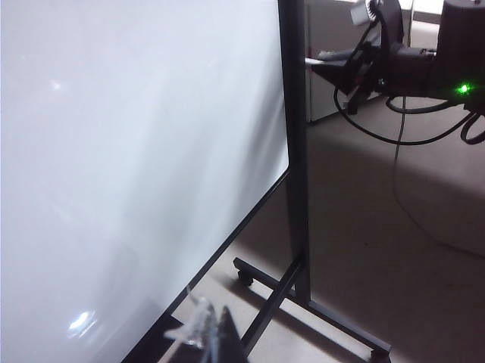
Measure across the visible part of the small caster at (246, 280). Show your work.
True span ≈ 6.2 cm
Edge pixels: (238, 272), (251, 285)
Span in the image = √((251 - 238)² + (285 - 272)²) = 18 px
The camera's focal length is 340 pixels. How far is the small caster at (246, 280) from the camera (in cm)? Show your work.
Distance = focal length × true span / span in the image = 340 × 6.2 / 18 = 117.1 cm
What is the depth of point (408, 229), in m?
1.268
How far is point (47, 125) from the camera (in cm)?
24.7
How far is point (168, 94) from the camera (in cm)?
32.9
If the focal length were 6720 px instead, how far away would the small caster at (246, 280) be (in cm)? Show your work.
Distance = focal length × true span / span in the image = 6720 × 6.2 / 18 = 2314.7 cm
